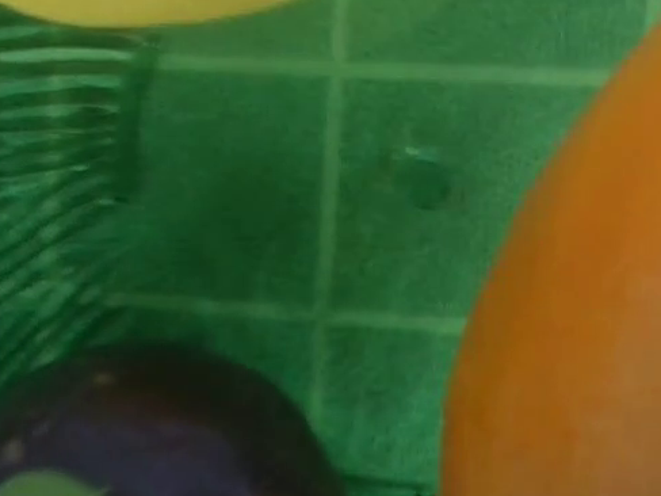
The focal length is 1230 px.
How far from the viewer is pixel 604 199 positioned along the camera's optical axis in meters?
0.086

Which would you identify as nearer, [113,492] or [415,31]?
[113,492]

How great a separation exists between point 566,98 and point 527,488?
0.123m

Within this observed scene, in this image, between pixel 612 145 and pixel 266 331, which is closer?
pixel 612 145

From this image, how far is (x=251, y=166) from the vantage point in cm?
20.9

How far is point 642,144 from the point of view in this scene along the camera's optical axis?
0.280 feet

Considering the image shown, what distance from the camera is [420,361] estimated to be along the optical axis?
0.669 ft

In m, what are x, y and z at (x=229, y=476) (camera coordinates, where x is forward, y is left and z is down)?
(0.163, 0.014, 0.031)

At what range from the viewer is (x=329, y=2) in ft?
0.676

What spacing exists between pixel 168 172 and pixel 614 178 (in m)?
0.134

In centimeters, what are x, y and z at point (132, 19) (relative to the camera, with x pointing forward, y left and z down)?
(17.1, 2.7, -3.2)

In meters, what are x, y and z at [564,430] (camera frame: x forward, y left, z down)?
(0.083, -0.016, 0.012)

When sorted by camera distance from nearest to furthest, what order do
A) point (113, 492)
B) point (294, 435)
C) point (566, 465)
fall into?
point (566, 465), point (113, 492), point (294, 435)

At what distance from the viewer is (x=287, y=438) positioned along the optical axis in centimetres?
17.5

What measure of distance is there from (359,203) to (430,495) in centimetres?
5.0

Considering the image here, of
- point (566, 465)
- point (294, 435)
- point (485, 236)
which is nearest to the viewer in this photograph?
point (566, 465)

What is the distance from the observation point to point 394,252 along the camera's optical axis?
0.205 metres

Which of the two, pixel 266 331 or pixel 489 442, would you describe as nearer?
pixel 489 442

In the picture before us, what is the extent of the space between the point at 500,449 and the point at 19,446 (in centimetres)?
8.9

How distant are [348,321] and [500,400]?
0.117 meters

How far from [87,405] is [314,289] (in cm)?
5.4

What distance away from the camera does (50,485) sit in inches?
5.96

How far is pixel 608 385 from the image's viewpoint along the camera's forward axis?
0.081 m
